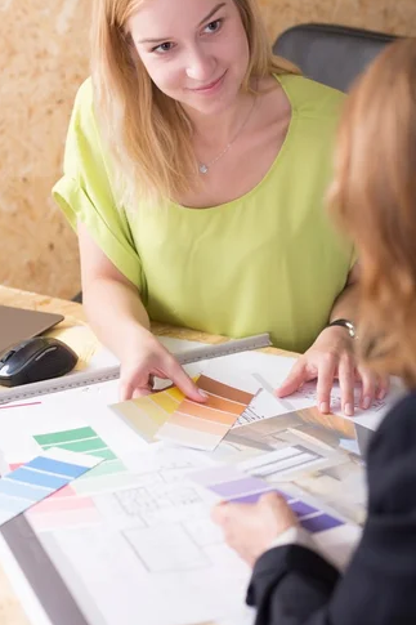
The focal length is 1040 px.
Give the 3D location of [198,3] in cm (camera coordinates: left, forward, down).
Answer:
(1, 142, -42)

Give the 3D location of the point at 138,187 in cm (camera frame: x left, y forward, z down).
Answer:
(11, 158, -19)

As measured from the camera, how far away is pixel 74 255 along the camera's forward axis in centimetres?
252

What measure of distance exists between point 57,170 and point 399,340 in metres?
1.70

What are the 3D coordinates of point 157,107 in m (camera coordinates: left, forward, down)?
(0.08, 1.61, -0.32)

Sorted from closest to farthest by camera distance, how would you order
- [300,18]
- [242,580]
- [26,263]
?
[242,580] → [300,18] → [26,263]

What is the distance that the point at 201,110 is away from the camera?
153 cm

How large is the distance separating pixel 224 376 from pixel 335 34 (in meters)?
0.73

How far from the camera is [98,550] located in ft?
3.30

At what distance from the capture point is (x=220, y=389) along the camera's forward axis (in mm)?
1335

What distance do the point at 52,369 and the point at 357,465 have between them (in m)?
0.45

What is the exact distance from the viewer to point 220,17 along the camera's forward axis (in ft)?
4.75

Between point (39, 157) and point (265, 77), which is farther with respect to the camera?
point (39, 157)

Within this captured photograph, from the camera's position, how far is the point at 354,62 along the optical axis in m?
1.75

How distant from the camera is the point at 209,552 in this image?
1004 mm

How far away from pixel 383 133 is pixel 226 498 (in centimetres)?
47

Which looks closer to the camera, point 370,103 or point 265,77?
point 370,103

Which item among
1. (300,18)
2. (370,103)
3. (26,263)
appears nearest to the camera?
(370,103)

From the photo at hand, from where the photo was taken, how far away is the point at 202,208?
1589mm

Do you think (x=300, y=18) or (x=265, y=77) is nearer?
(x=265, y=77)

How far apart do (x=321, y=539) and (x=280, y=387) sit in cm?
34

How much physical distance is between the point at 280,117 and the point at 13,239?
41.5 inches

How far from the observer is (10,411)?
130 centimetres
